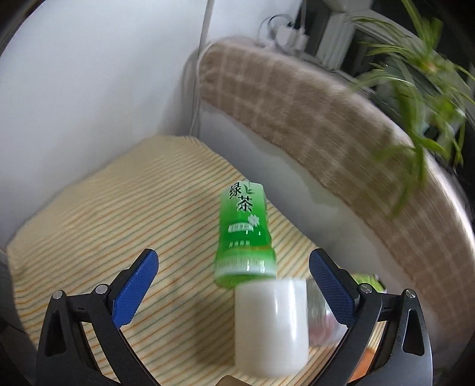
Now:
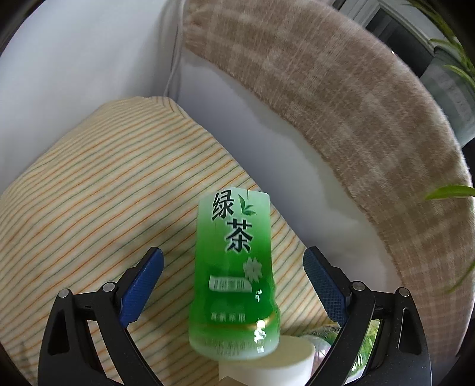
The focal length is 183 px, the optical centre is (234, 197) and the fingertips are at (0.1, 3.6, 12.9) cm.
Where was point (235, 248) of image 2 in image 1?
[242, 209]
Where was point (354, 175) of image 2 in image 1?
[322, 170]
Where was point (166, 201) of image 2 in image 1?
[199, 199]
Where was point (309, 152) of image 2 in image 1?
[292, 163]
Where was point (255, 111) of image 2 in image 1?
[254, 141]
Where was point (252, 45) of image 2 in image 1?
[246, 97]
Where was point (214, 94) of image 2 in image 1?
[226, 132]
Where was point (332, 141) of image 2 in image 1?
[303, 151]
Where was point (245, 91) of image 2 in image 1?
[246, 128]
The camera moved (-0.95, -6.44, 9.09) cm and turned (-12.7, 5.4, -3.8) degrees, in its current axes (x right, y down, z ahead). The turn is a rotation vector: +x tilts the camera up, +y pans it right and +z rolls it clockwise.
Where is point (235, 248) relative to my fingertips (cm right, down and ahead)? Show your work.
Same point in image 1: (242, 209)
Lens distortion: small
Corrected for the turn = (242, 209) rotated by (12.7, -5.4, 3.8) degrees = (225, 168)
Disparity in y = 168 - 248 = -80 px
Pixels from centre = 168 - 197 = -29 px
Depth = (focal length × move down - pixels from centre × move ahead) / disparity = (183 × (-6.44) - (-29) × 9.09) / (-80) = (-1178.52 - (-263.61)) / (-80) = -914.91 / (-80) = 11.4 cm
Right of the camera = (x - centre x) × depth / focal length = (235 - 234) × 11.4 / 183 = 0.1 cm
Down from the camera = (y - centre y) × depth / focal length = (248 - 197) × 11.4 / 183 = 3.2 cm
From the fingertips = (right, down, depth) - fingertips = (0.1, 3.2, 11.4) - (0.1, 3.6, 12.9) = (0.0, -0.4, -1.5) cm
Is that point where the fingertips would close? yes
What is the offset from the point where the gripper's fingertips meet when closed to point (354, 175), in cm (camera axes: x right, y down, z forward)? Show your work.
Same point in image 1: (322, 170)
Lens distortion: too large to triangulate
Depth ≈ 15.9 cm
Right of the camera ≈ 12.4 cm
Down from the camera ≈ -2.2 cm
From the fingertips = (right, down, depth) - fingertips = (12.4, -2.2, 15.9) - (0.1, 3.6, 12.9) = (12.3, -5.8, 3.0) cm
Is that point where the fingertips would close? no
